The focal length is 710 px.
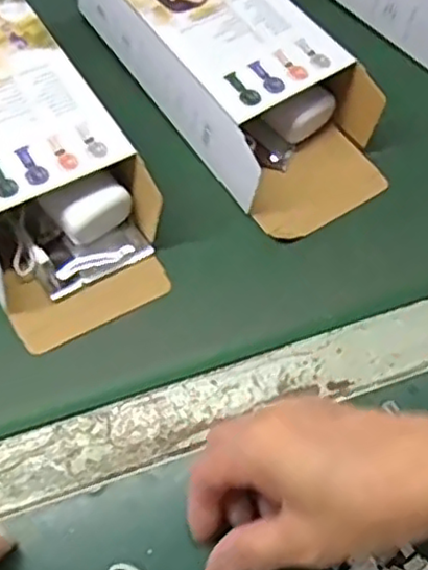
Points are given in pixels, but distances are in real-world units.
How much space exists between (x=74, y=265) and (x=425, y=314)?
216 millimetres

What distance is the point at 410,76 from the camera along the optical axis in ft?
1.762

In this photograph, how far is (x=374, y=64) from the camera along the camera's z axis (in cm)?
54.6

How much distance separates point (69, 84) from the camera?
17.70 inches

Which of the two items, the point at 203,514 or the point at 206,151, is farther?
the point at 206,151

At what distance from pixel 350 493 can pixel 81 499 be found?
5.79 inches

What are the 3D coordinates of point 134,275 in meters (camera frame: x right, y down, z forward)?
(-0.049, -0.006, 0.438)

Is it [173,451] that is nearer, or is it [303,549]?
[303,549]

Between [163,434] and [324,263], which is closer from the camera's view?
[163,434]

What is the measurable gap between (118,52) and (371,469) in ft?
1.211

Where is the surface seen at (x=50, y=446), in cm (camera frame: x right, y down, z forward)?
(-8.7, 8.6, 37.8)

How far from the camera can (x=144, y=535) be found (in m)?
0.346

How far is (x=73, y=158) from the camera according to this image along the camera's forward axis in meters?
0.422

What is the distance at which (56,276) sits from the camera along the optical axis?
1.426 ft

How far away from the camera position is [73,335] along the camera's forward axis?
16.43 inches

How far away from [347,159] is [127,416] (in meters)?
0.235

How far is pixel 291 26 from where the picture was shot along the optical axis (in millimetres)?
485

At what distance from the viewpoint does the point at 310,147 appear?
0.493 metres

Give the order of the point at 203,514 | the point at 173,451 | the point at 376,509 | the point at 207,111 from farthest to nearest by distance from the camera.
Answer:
the point at 207,111 → the point at 173,451 → the point at 203,514 → the point at 376,509

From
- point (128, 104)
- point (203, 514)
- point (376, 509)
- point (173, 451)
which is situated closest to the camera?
point (376, 509)

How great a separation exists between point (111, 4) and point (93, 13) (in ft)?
0.105

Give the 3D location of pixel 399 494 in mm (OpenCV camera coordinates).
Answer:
(70, 79, 263)

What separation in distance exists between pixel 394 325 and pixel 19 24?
12.17 inches
